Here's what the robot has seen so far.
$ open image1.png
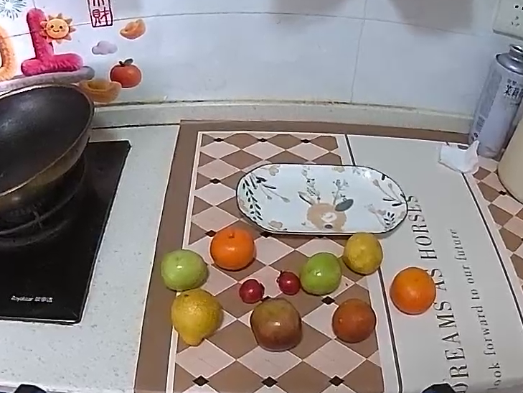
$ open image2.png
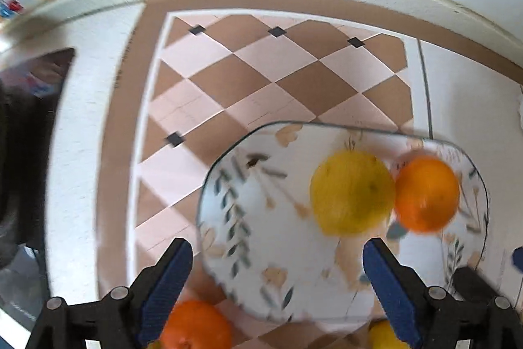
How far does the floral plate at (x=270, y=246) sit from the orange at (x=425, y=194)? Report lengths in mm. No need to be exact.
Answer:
130 mm
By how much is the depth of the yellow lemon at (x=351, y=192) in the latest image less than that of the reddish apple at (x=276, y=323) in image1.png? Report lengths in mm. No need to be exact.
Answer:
358 mm
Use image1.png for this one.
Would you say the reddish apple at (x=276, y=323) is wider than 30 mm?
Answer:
Yep
